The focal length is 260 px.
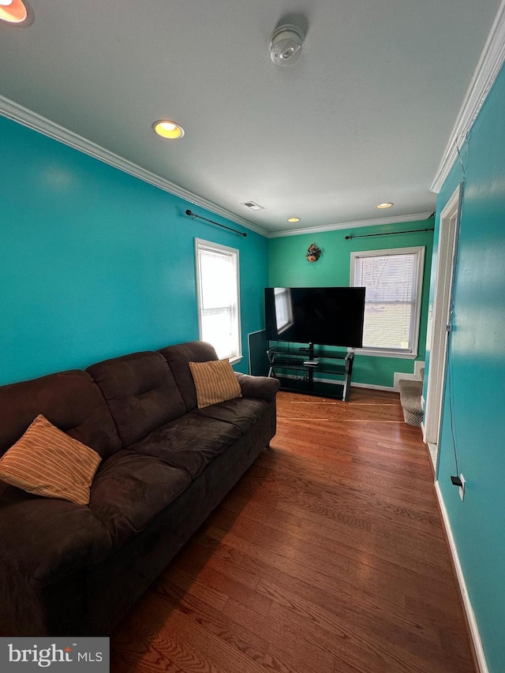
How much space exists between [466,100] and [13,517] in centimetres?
288

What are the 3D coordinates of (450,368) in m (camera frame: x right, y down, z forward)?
(1.34, 0.21, 1.77)

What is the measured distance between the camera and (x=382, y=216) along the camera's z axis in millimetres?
3559

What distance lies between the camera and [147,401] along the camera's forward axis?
76.9 inches

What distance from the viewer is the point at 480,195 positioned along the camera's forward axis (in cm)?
127

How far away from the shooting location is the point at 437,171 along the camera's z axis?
2.23 m

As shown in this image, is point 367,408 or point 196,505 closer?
point 196,505

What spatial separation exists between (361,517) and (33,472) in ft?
6.18

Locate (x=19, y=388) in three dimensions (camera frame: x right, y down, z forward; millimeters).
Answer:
(-1272, 284, 1424)

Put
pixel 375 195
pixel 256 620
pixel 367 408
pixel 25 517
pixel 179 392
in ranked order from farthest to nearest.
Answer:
1. pixel 367 408
2. pixel 375 195
3. pixel 179 392
4. pixel 256 620
5. pixel 25 517

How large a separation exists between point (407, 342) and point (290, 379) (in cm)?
181

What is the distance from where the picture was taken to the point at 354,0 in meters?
0.93

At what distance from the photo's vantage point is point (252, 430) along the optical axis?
2102 mm

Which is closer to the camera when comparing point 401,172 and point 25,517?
point 25,517

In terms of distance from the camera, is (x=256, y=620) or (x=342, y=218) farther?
(x=342, y=218)

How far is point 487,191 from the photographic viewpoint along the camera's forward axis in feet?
3.90

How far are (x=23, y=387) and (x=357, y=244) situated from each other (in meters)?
4.06

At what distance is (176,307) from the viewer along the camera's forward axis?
2.67 m

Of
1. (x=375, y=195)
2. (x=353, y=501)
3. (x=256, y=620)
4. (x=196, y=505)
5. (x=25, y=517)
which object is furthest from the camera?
(x=375, y=195)

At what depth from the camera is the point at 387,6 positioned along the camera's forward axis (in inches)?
37.7

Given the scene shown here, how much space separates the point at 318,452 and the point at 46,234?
8.90ft

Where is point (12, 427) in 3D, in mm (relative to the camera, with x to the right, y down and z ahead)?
(-1198, 453, 1302)

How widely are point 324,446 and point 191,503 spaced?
4.96ft
